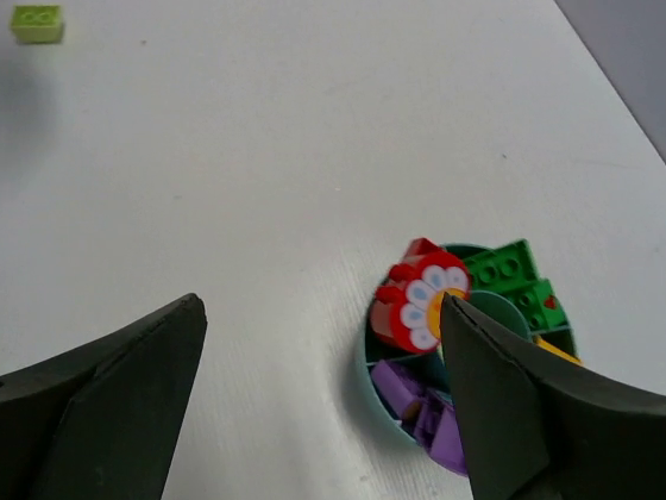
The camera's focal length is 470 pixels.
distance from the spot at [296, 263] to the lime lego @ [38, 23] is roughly 38.3 cm
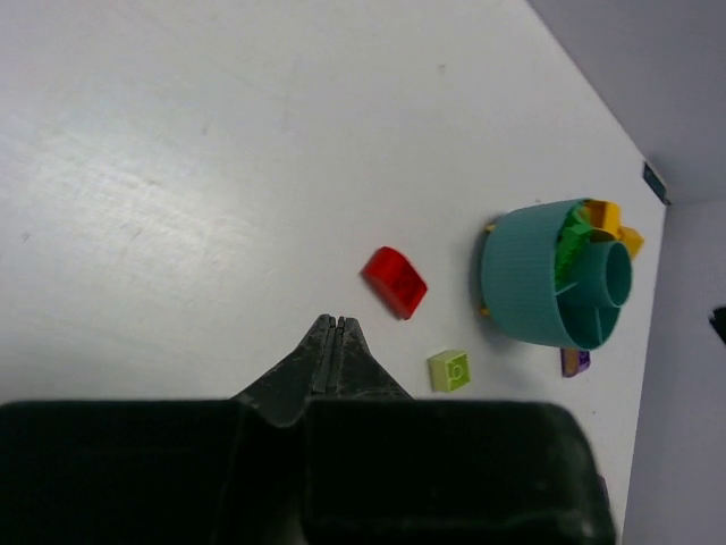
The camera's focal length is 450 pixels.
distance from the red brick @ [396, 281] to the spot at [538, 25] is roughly 41.0 cm
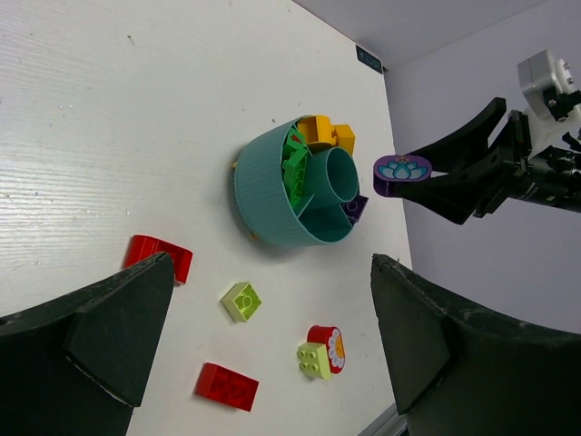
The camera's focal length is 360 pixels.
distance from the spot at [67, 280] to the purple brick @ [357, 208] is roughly 31.3 cm
